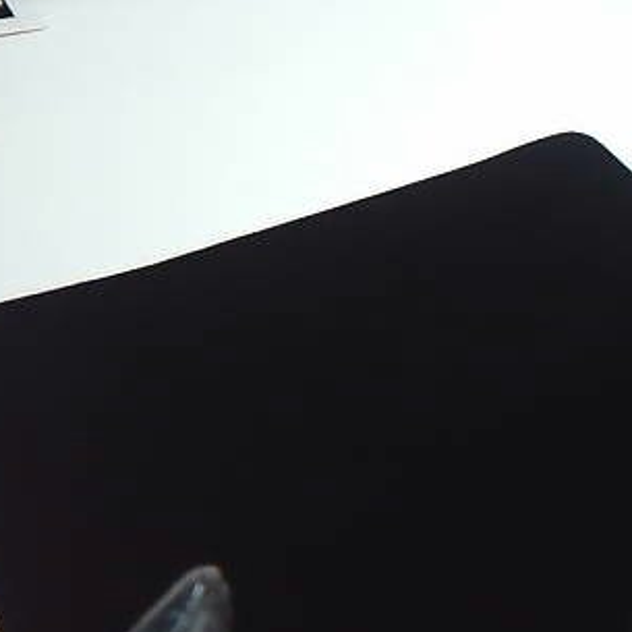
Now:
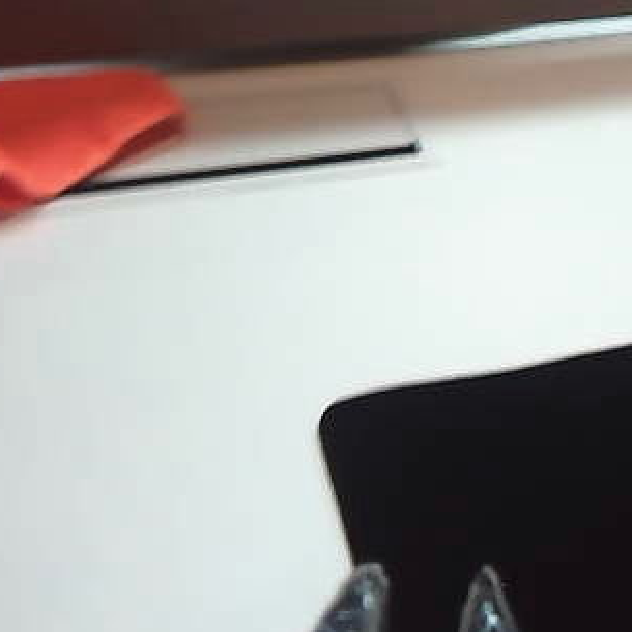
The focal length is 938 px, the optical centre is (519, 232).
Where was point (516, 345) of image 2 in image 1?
[153, 237]
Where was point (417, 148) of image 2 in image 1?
[8, 11]
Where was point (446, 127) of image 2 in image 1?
out of view
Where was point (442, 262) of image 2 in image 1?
[50, 148]
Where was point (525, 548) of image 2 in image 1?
[176, 467]
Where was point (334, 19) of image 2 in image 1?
out of view
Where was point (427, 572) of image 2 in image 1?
[54, 519]
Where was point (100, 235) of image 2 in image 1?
out of view
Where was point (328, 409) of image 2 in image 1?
out of view
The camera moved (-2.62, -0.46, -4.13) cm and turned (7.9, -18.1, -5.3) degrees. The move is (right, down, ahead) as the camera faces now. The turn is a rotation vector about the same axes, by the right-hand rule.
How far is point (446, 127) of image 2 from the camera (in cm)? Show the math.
In image 1: out of view, so can't triangulate
Depth by eye ≈ 66.5 cm
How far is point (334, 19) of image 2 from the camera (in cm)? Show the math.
In image 1: out of view, so can't triangulate
Depth by eye ≈ 69.4 cm
